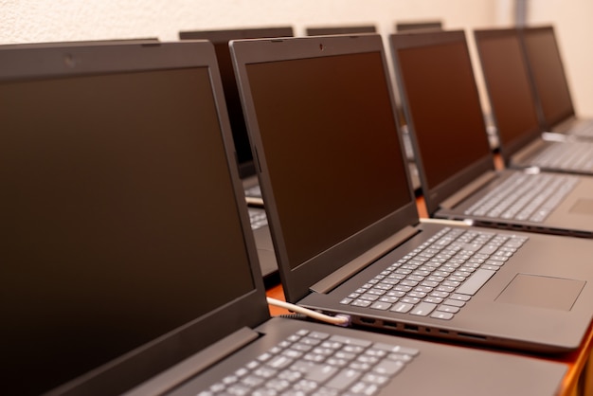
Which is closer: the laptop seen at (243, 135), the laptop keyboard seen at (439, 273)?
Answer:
the laptop keyboard
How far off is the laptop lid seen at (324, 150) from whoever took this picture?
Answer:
around 0.983 meters
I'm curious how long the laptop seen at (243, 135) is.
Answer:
around 0.314 meters
